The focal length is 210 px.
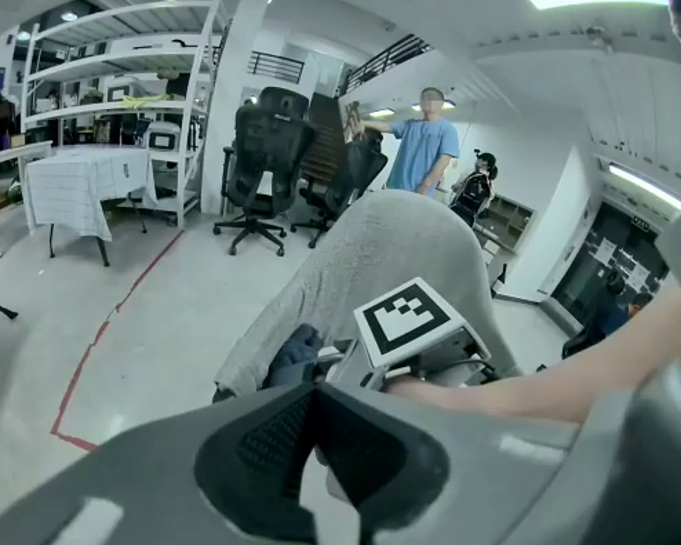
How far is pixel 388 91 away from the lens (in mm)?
3998

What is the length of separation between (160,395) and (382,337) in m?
0.86

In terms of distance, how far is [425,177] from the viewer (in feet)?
4.55

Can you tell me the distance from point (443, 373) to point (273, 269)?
4.614ft

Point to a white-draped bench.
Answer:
[75, 178]

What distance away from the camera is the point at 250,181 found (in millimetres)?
1238

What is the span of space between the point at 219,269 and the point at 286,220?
1.16 metres

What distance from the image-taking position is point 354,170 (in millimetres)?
1682

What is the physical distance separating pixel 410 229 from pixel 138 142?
2.54 metres

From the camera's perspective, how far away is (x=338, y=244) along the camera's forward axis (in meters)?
0.27

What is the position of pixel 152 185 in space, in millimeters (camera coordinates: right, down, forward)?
(-1357, -666, 1113)

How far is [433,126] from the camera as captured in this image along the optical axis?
4.107ft

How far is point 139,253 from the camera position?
3.383 ft

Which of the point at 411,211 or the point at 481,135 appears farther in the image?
the point at 481,135

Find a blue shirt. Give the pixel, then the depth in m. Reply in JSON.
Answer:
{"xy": [428, 152], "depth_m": 1.314}

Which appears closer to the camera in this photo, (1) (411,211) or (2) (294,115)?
(1) (411,211)

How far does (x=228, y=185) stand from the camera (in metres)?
1.24

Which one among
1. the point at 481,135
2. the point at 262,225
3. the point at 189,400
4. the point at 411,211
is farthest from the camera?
the point at 481,135

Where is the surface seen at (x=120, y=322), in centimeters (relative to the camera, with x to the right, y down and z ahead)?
(-99.3, 22.4, 63.1)
